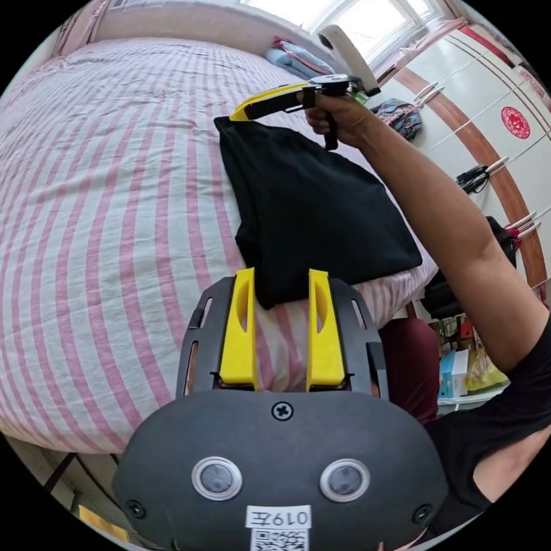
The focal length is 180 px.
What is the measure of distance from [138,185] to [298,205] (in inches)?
11.17

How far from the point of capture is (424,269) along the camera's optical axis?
614 millimetres

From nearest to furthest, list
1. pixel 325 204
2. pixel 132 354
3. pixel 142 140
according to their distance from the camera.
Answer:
pixel 132 354, pixel 142 140, pixel 325 204

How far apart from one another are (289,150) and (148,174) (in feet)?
1.07

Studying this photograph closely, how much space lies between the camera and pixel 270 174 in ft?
1.05

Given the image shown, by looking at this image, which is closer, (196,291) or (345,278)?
(196,291)

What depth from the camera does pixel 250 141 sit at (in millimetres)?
324

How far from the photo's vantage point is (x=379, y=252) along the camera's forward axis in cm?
41.9

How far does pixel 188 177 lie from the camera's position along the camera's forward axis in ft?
0.84

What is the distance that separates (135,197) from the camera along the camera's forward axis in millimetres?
202

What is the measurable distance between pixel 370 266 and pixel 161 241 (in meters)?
0.40

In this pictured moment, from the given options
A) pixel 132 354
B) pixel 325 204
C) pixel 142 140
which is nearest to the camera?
pixel 132 354

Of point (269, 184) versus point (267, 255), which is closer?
point (267, 255)

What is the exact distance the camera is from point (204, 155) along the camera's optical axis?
286 mm

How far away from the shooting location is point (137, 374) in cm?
14.5

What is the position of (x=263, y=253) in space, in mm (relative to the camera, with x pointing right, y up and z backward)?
(-16, 29, -235)

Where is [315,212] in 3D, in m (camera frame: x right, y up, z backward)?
(0.082, 0.128, -0.353)

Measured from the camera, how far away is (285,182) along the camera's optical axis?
0.34 meters

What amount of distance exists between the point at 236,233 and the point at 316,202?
0.20 metres

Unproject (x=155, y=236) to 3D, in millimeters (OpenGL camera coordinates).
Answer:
(-154, 49, -200)

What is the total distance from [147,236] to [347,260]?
0.34 meters

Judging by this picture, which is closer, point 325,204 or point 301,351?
point 301,351

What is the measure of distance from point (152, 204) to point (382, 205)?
676 millimetres
